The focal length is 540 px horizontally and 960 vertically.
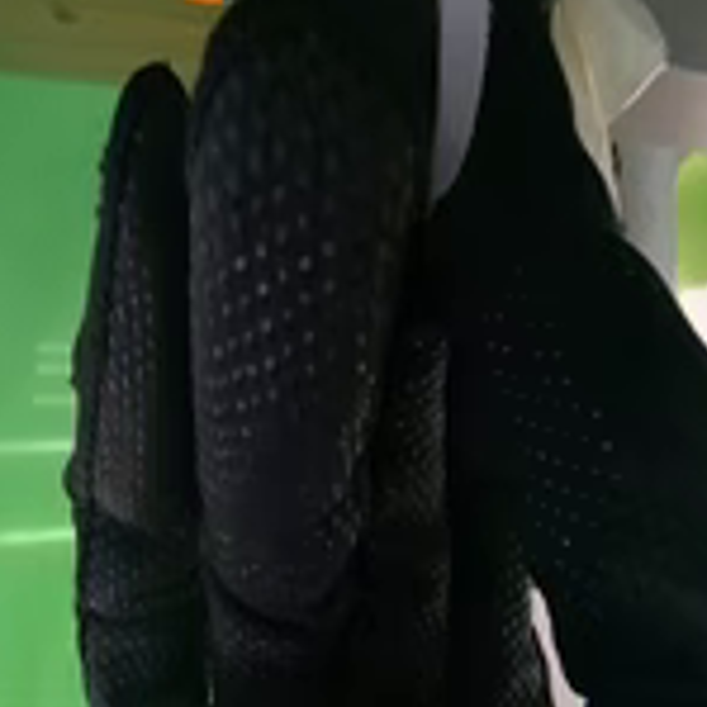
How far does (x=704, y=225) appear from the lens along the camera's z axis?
2.50m

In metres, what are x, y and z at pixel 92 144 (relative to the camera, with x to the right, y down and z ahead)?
(-0.540, -0.243, 1.076)

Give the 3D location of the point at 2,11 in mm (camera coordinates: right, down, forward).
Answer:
(-148, -82, 217)

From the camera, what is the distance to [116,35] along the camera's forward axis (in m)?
0.25

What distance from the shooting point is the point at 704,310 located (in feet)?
8.69

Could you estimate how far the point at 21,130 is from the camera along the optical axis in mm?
1024

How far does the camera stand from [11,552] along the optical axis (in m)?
1.05

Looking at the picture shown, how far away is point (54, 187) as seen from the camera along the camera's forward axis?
1051mm

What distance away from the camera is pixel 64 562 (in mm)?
1085

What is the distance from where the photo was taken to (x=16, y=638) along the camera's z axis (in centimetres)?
106.7

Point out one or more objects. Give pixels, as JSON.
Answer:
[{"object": "white-petaled bloom", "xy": [604, 35]}]
